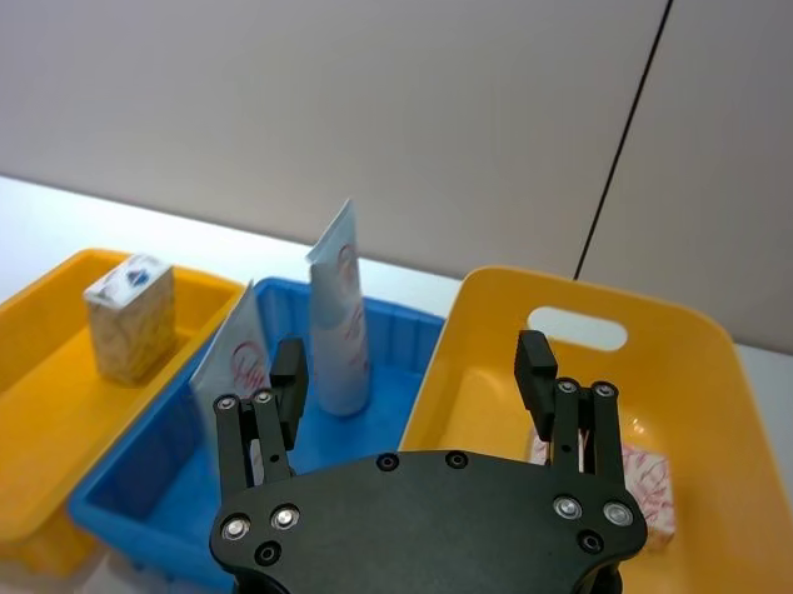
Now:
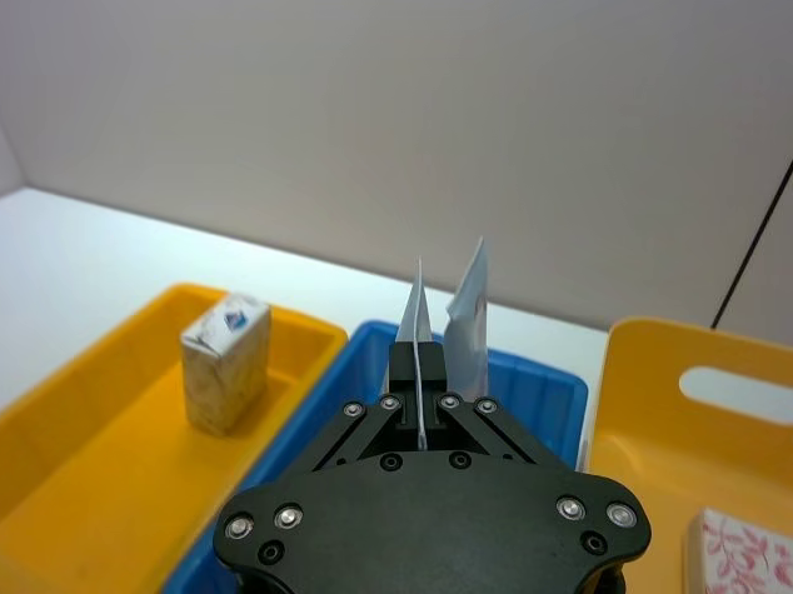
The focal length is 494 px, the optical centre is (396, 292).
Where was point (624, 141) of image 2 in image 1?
[492, 117]
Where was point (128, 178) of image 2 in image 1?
[35, 147]
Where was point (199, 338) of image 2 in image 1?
[102, 292]
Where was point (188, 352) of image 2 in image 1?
[92, 306]
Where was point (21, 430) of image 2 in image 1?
out of view
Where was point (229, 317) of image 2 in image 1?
[132, 274]
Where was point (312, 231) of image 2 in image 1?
[223, 200]
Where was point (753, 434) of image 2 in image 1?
[585, 361]
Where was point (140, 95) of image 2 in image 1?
[41, 63]
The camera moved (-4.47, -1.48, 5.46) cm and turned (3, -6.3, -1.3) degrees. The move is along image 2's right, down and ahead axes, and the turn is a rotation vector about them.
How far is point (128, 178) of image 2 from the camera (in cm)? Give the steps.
Same point in image 1: (35, 147)
Lens distortion: small
Corrected for the turn = (35, 147) rotated by (-3, 6.3, 1.3) degrees = (119, 177)
Parallax in x = 119 - 128 = -9 px, too small to triangulate
Estimated depth ≈ 66.0 cm
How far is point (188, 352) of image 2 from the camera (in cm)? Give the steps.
Same point in image 1: (92, 306)
Lens distortion: small
Corrected for the turn = (92, 306) rotated by (-3, 6.3, 1.3) degrees = (161, 324)
Parallax in y = 324 - 352 = -28 px
Pixels from centre = 324 - 292 = 32 px
Depth = (focal length × move down - pixels from centre × move ahead) / parallax = (494 × (-1.48) - 32 × 5.46) / (-28) = (-731.12 - 174.72) / (-28) = -905.84 / (-28) = 32.4 cm
